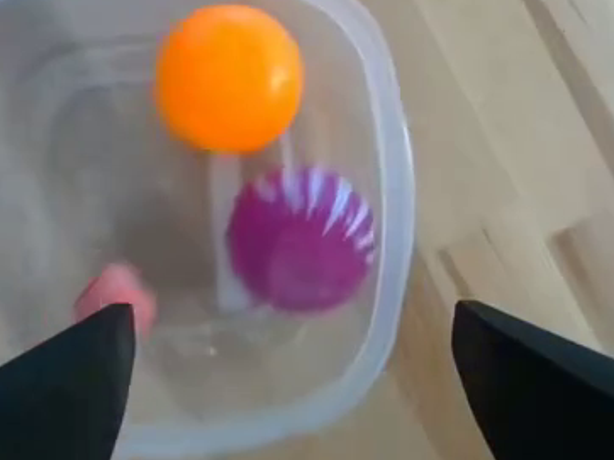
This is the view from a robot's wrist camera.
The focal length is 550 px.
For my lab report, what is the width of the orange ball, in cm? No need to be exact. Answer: 5 centimeters
